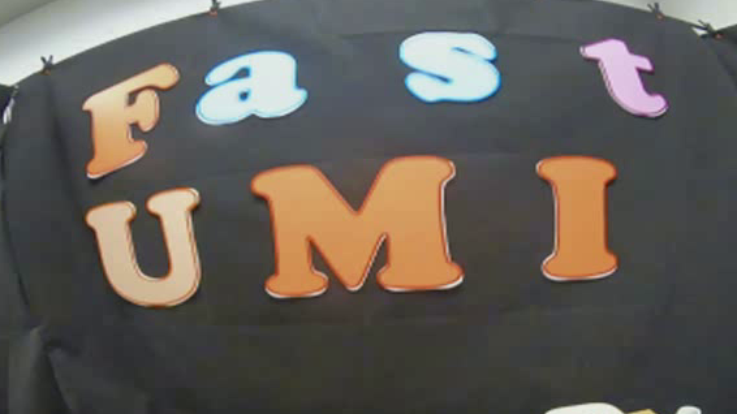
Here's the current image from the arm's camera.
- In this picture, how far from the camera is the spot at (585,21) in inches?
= 30.8
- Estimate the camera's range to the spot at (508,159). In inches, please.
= 30.9
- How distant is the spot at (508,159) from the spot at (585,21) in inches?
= 17.7
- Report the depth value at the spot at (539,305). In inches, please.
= 30.5
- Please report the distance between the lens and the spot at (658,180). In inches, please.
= 29.9
